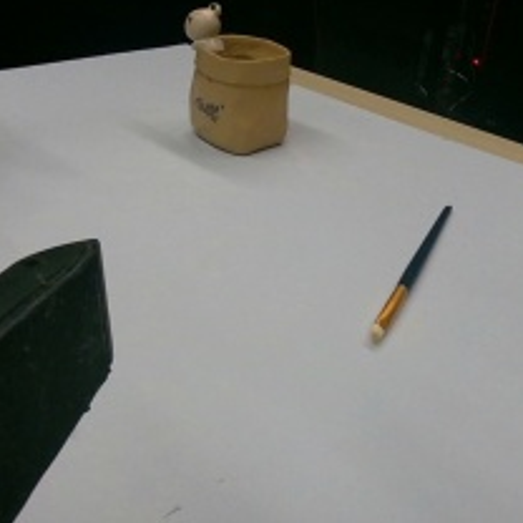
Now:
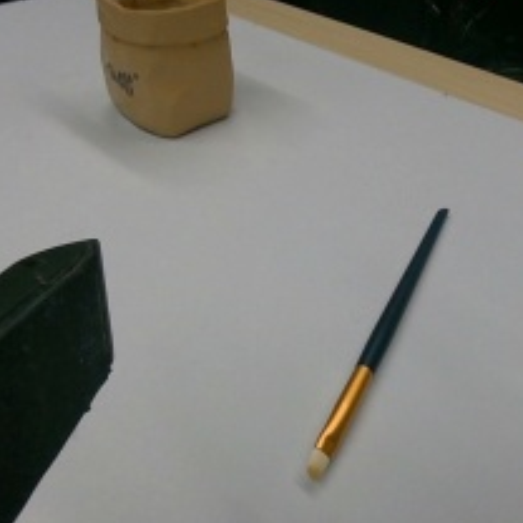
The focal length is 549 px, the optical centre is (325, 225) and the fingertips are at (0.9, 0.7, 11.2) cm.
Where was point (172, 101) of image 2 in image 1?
[247, 126]
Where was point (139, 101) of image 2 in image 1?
[221, 126]
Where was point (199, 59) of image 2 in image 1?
[269, 97]
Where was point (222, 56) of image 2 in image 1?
[284, 97]
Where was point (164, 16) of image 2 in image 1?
[249, 64]
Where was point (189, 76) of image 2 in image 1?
[261, 109]
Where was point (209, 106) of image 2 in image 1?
[272, 134]
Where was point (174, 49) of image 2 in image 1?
[252, 88]
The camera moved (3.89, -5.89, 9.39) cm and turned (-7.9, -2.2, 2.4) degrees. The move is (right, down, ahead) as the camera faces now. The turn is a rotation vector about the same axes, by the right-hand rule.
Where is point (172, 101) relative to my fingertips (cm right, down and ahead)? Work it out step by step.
Match in image 1: (247, 126)
Lens distortion: small
Without the rotation = (247, 126) rotated by (7.9, 2.2, -2.4) degrees = (260, 49)
Disparity in x = 260 - 172 = 88 px
Pixels from centre = 260 - 325 = -65 px
Depth = (focal length × move right - pixels from centre × move ahead) / disparity = (549 × 3.89 - (-65) × 9.39) / 88 = (2135.61 - (-610.35)) / 88 = 2745.96 / 88 = 31.2 cm
Right of the camera = (x - centre x) × depth / focal length = (172 - 325) × 31.2 / 549 = -8.7 cm
Down from the camera = (y - centre y) × depth / focal length = (101 - 225) × 31.2 / 549 = -7.0 cm
Offset = (right, down, depth) - fingertips = (-8.7, -7.0, 31.2) - (0.9, 0.7, 11.2) = (-9.6, -7.7, 20.0) cm
Would closing now pinch that exact spot? no
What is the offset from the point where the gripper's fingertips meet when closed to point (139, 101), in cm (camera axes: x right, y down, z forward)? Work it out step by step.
Match in image 1: (221, 126)
Lens distortion: small
Without the rotation = (221, 126) rotated by (7.9, 2.2, -2.4) degrees = (234, 51)
Disparity in x = 234 - 139 = 95 px
Pixels from centre = 234 - 325 = -91 px
Depth = (focal length × move right - pixels from centre × move ahead) / disparity = (549 × 3.89 - (-91) × 9.39) / 95 = (2135.61 - (-854.49)) / 95 = 2990.1 / 95 = 31.5 cm
Right of the camera = (x - centre x) × depth / focal length = (139 - 325) × 31.5 / 549 = -10.7 cm
Down from the camera = (y - centre y) × depth / focal length = (101 - 225) × 31.5 / 549 = -7.1 cm
Offset = (right, down, depth) - fingertips = (-10.7, -7.1, 31.5) - (0.9, 0.7, 11.2) = (-11.6, -7.8, 20.3) cm
Would closing now pinch that exact spot? no
